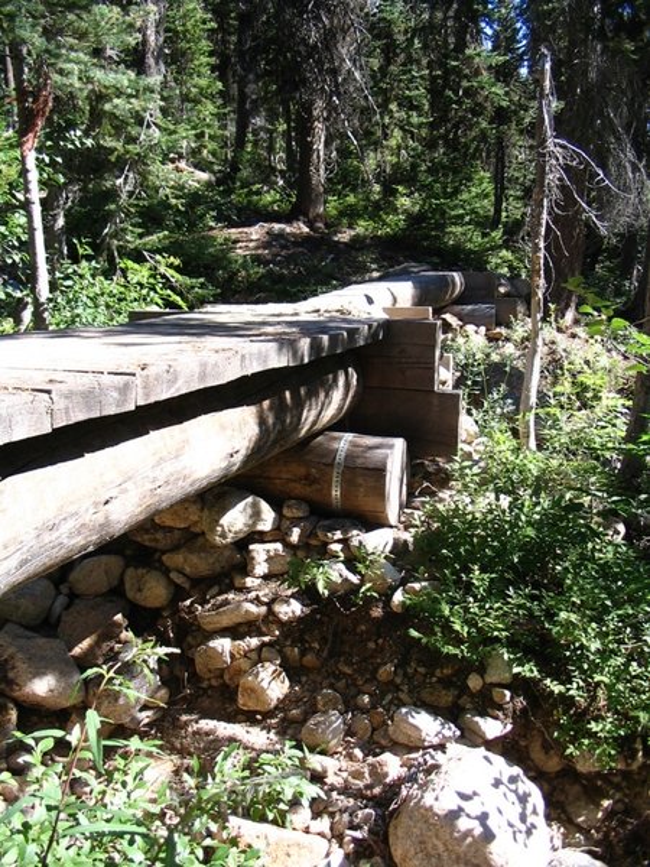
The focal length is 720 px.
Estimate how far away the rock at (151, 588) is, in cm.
394.3
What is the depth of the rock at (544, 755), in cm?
316.4
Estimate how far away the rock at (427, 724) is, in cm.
319.3
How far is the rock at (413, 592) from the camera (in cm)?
361.9
